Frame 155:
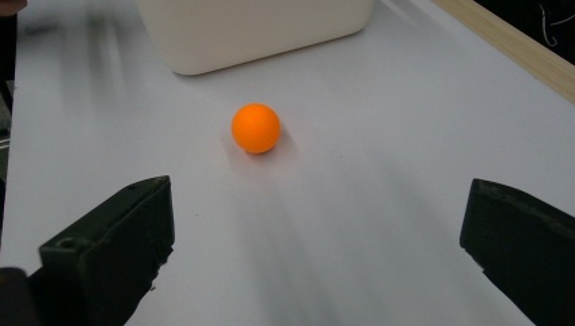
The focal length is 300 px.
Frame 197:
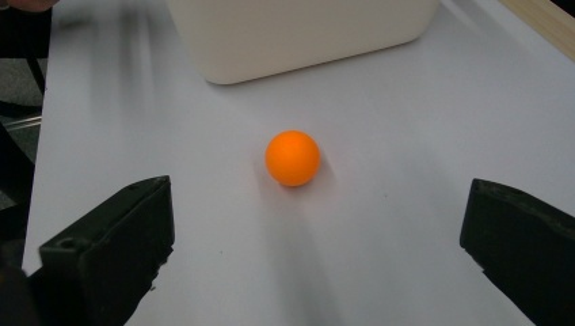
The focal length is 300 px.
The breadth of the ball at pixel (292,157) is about 1.5 inches.
